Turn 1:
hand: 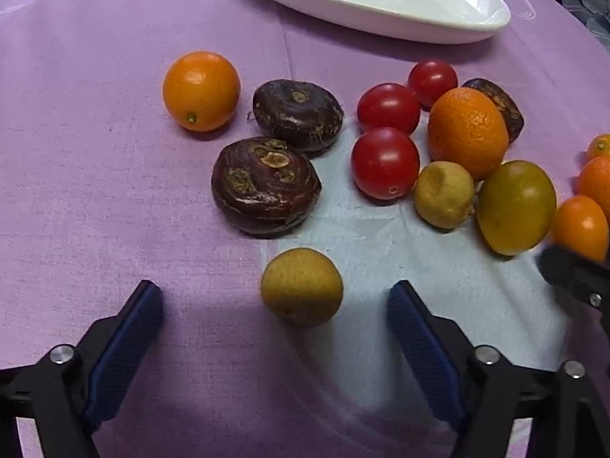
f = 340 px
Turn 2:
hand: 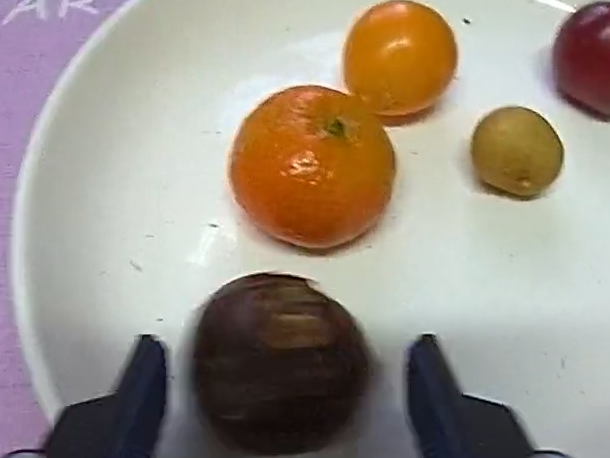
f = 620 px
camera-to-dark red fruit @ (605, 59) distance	17.9 cm.
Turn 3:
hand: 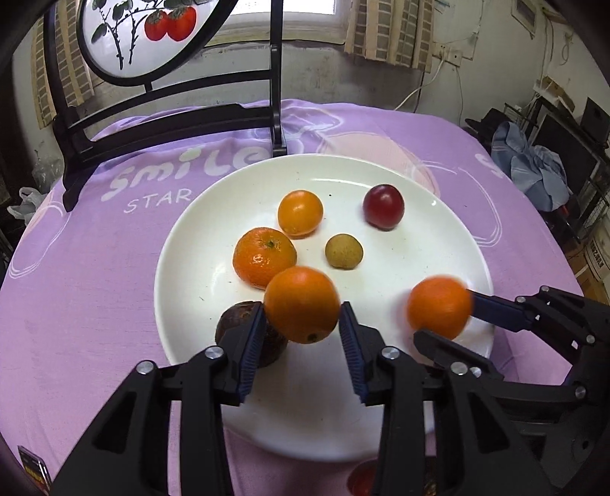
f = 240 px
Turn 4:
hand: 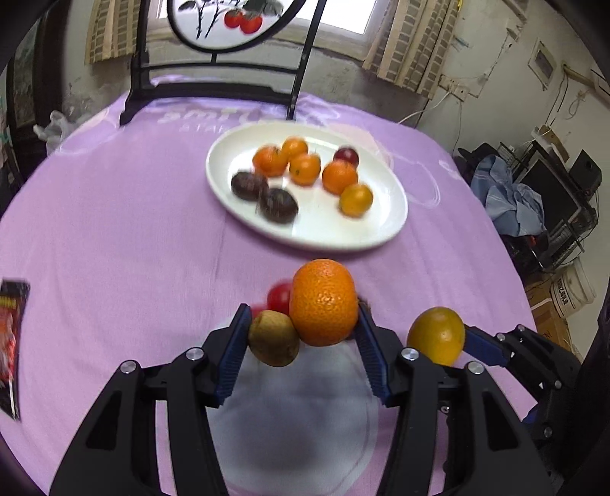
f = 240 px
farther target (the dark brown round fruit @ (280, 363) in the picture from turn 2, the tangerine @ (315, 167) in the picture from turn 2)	The tangerine.
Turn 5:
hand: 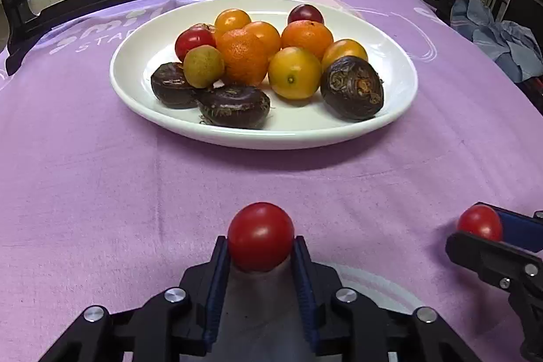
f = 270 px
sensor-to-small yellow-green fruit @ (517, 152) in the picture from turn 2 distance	16.4 cm.
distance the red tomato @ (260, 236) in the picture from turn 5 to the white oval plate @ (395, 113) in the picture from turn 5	10.5 cm.
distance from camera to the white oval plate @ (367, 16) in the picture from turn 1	17.9 cm.
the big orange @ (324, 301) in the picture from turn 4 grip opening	3.3 cm.
